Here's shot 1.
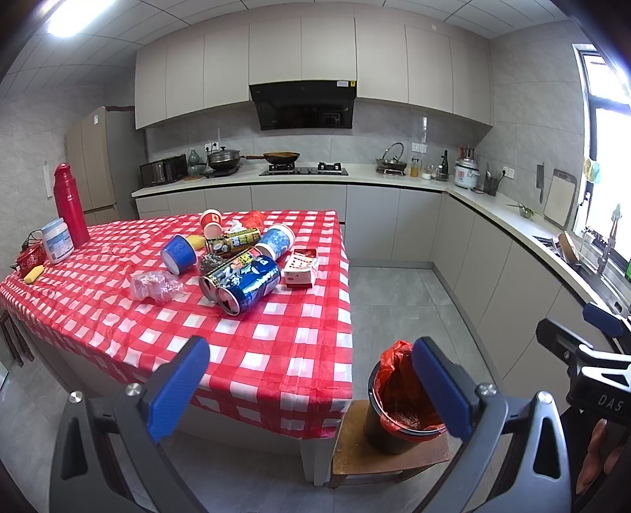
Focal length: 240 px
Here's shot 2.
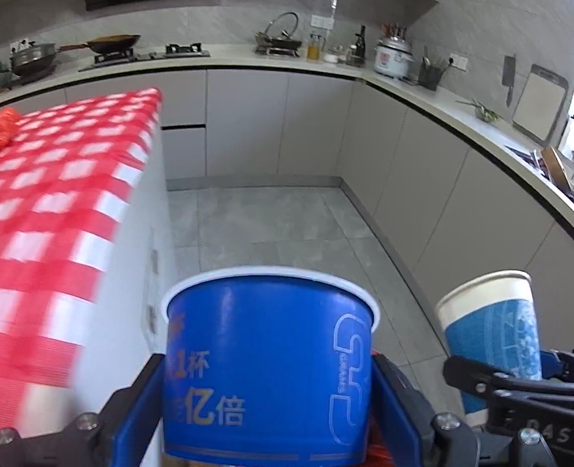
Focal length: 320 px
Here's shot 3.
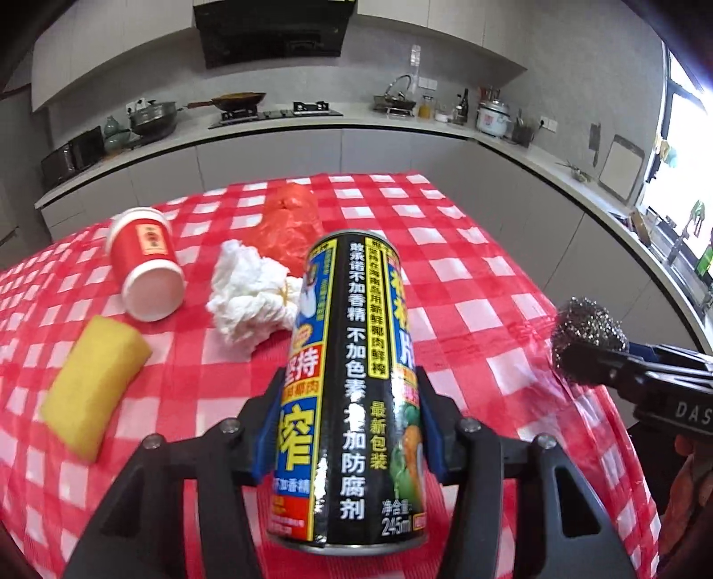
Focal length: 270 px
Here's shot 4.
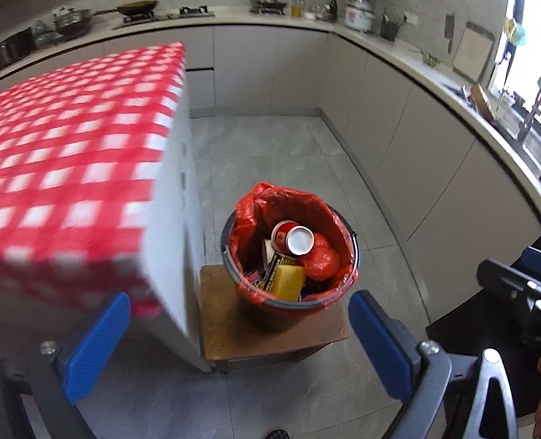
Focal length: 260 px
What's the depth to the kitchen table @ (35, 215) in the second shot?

18.6 cm

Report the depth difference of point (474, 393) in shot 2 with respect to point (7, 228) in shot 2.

-4.1 cm

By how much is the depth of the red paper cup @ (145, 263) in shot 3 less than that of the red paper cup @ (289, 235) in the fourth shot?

31.7 cm

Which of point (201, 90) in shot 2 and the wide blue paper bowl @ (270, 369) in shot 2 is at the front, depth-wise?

The wide blue paper bowl @ (270, 369) in shot 2

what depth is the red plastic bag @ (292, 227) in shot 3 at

20.9 cm

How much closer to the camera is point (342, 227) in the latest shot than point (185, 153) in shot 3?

61.7 cm

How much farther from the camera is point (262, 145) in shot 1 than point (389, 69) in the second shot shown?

46.7 cm

